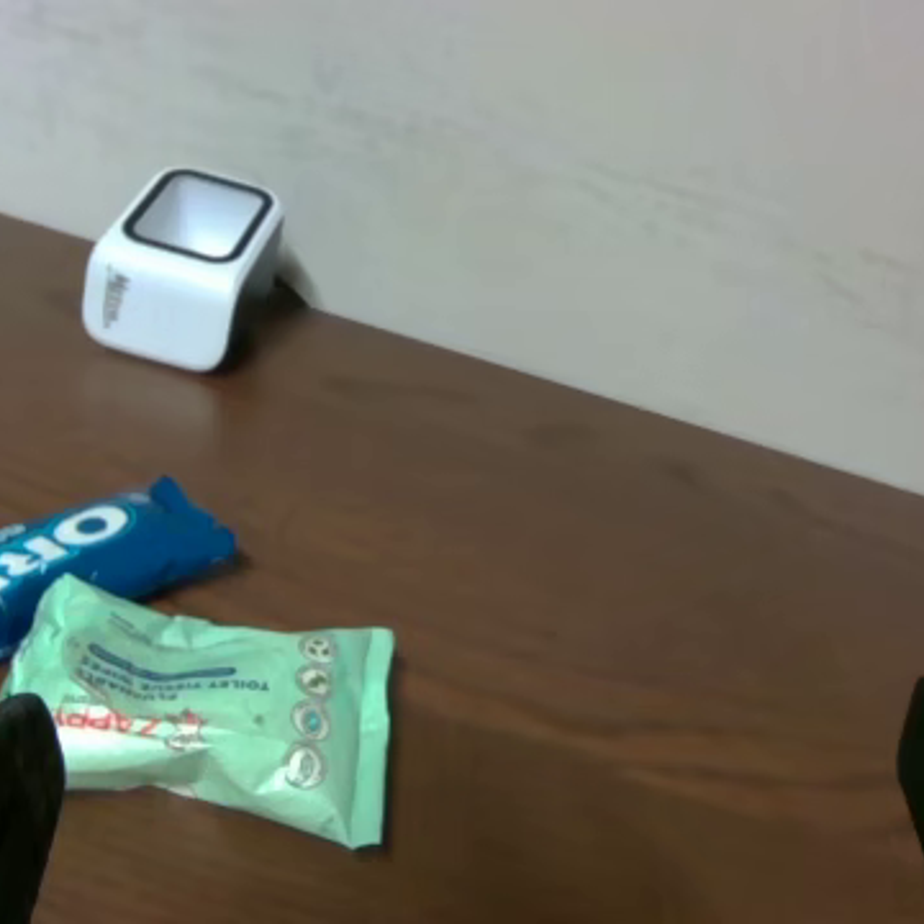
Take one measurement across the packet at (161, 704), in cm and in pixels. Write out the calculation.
Actual size: about 12.0 cm
Edge pixels: (8, 680), (386, 741)
Size in pixels = sqrt((386 - 8)^2 + (741 - 680)^2) = 383 px
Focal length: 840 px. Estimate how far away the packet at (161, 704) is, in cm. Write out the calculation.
Distance = focal length * actual size / size in pixels = 840 * 12.0 / 383 = 26.3 cm
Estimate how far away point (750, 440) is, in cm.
61.7
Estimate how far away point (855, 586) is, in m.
0.48
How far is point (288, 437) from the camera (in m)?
0.47
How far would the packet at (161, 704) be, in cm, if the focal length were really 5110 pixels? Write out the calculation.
Distance = focal length * actual size / size in pixels = 5110 * 12.0 / 383 = 160.1 cm
